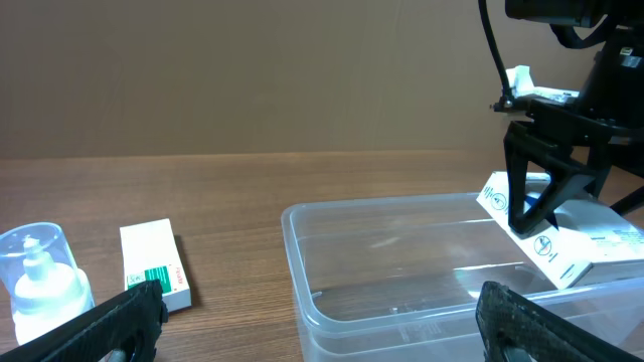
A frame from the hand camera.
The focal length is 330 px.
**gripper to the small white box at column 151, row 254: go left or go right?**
Left, as far as I can tell.

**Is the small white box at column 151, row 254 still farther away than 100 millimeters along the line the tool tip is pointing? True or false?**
True

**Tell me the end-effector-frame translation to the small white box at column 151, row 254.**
The gripper should go 168 millimeters left, 132 millimeters down and 183 millimeters forward.

